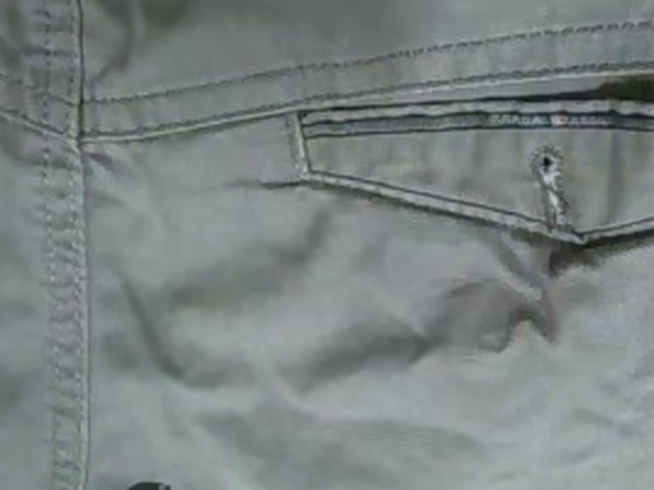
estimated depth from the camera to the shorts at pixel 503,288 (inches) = 7.6
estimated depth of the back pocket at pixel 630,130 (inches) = 6.6
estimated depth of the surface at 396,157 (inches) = 7.6
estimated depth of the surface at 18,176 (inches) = 9.5
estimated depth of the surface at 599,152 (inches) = 6.8
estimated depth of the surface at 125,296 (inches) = 9.6
